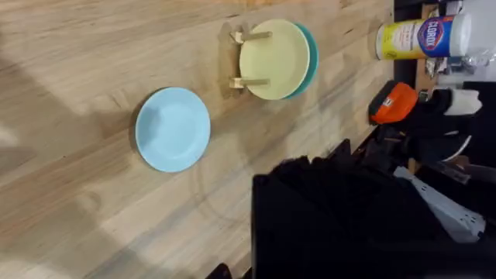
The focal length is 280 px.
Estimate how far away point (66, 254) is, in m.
0.311
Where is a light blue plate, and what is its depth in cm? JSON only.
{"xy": [173, 121], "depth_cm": 38.0}
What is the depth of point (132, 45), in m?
0.331
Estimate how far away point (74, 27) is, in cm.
28.7
